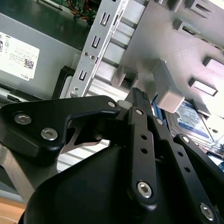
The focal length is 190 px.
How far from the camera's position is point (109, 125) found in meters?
0.111

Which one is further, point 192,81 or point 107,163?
point 192,81

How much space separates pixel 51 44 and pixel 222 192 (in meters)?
0.195

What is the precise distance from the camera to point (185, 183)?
0.073 meters

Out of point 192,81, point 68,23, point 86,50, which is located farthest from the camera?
point 192,81

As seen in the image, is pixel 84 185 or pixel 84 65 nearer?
pixel 84 185

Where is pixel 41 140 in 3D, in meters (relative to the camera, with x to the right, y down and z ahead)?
(-0.027, 0.011, 0.072)

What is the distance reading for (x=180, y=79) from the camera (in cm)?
35.7

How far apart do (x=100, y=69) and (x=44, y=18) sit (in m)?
0.152

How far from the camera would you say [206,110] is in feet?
1.189

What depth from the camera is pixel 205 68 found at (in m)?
0.340

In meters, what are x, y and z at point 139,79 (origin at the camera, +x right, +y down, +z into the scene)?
(0.056, -0.064, 0.368)

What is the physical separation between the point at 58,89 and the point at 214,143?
0.798ft

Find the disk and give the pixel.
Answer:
(194, 122)

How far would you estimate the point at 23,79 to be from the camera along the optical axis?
0.221m

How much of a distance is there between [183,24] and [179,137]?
0.788 feet

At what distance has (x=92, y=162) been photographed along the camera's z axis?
3.01 inches

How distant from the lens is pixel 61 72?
20.0 centimetres
